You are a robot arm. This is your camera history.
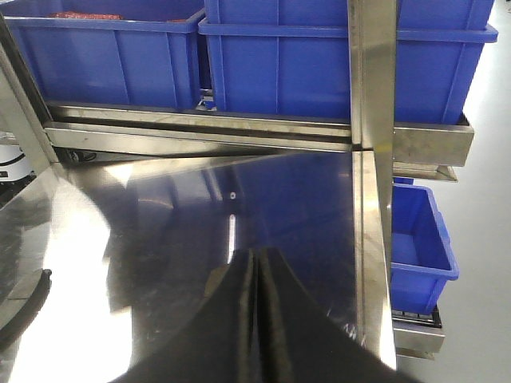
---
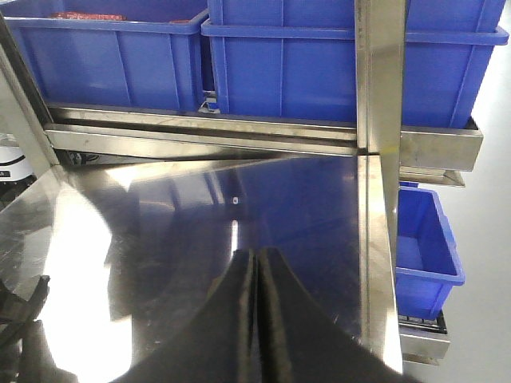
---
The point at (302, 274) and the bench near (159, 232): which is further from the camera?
The bench near (159, 232) is farther.
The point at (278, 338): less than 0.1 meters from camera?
yes
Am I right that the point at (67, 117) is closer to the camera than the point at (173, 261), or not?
no
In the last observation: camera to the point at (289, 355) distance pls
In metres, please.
I'd say 0.065 meters.
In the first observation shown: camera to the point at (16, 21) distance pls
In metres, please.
The depth is 0.723 meters.
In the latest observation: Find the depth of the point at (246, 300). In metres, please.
Around 0.087 meters.
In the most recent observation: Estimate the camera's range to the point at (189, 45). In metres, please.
0.696 meters.
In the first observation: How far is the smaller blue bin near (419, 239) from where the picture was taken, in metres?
Estimated at 1.204 meters.
